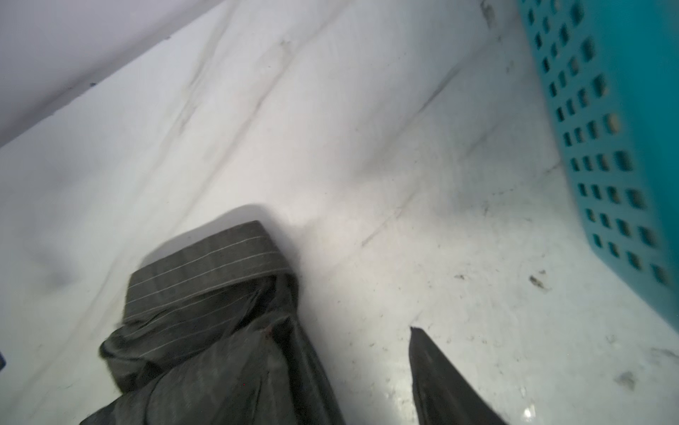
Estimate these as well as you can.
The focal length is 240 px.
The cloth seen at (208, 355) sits 12 centimeters from the gripper's fingertips.
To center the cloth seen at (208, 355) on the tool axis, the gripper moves 8 centimeters to the left and 7 centimeters down.
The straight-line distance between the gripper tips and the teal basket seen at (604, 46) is 12 centimeters.
